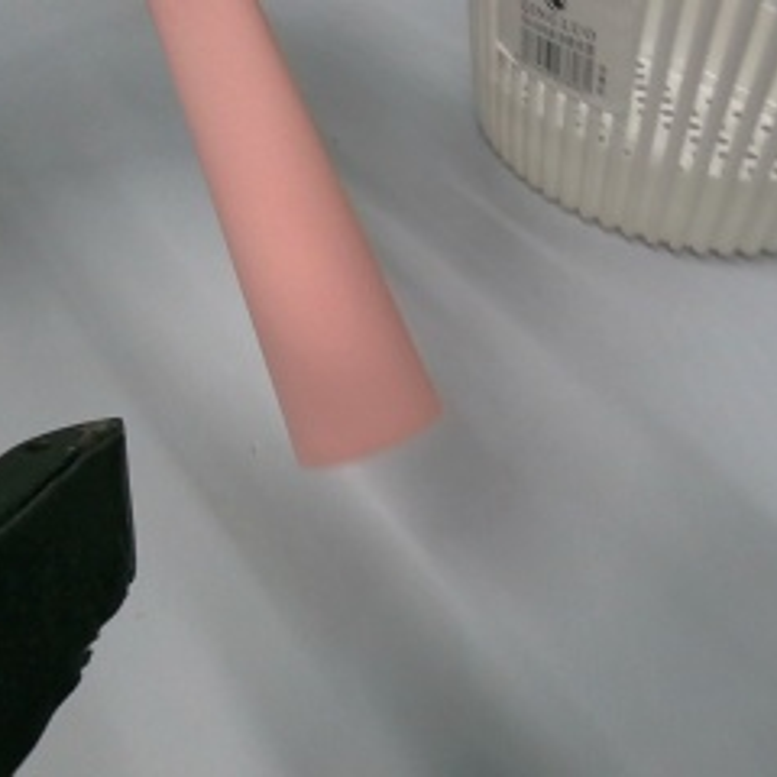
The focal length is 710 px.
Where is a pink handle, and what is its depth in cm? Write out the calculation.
Location: (354, 390)
Endpoints: (228, 237), (345, 198)
Size in pixels = sqrt((345 - 228)^2 + (237 - 198)^2) = 123 px
Physical size ≈ 2.4 cm
Depth = focal length * physical size / size in pixels = 710 * 2.4 / 123 = 13.9 cm
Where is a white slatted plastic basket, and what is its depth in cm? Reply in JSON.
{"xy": [765, 137], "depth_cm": 17.6}
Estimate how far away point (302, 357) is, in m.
0.130
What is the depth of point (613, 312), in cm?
20.5
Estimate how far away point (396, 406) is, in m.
0.128
